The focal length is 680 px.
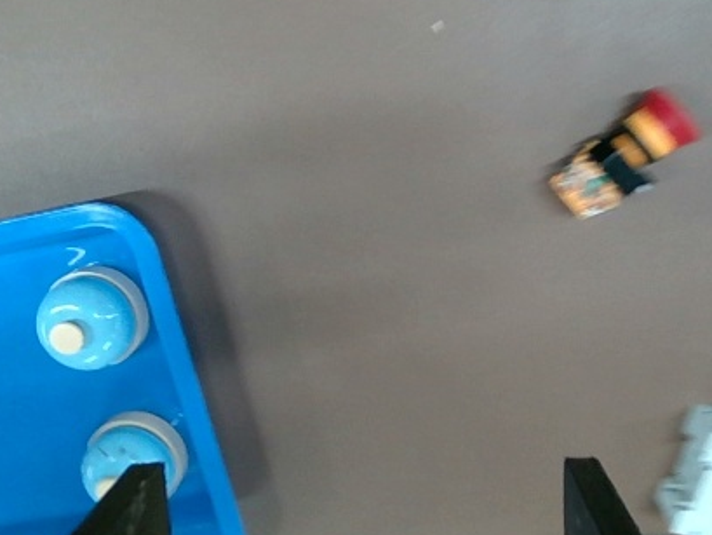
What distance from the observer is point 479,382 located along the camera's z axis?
43.3 cm

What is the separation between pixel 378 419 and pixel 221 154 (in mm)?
197

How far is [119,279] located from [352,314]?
0.484ft

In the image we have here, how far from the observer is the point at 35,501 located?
0.503 metres

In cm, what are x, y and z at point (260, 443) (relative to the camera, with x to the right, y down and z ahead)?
(-6.4, 11.8, 46.8)

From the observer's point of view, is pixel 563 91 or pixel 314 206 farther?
pixel 314 206

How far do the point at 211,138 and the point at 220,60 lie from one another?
0.153 ft

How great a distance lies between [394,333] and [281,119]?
0.150 metres

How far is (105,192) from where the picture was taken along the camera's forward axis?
0.429m

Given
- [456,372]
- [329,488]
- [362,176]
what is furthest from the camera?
[329,488]

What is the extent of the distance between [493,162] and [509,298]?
0.085 metres

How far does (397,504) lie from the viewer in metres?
0.468

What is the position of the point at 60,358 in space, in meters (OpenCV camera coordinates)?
(-0.178, 0.054, 0.425)

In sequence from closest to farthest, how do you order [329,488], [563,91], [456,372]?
[563,91] < [456,372] < [329,488]

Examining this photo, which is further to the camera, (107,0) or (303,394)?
(303,394)

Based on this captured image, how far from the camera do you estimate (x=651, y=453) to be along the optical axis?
1.416 ft

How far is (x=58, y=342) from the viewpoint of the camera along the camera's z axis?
412 millimetres

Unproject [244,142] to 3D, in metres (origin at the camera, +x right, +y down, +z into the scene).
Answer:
(-0.066, -0.076, 0.408)

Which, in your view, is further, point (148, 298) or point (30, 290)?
point (30, 290)

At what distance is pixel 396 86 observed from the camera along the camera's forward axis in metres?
0.386

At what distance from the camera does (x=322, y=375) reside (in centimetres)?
44.7

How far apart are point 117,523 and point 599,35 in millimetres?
342

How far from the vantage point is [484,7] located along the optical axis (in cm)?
36.6
